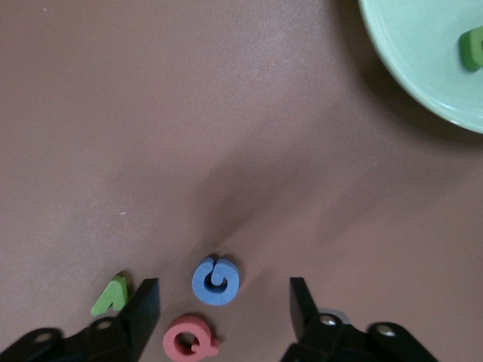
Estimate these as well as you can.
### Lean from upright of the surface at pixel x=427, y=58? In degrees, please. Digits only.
77

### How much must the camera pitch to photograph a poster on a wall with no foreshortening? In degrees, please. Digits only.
80

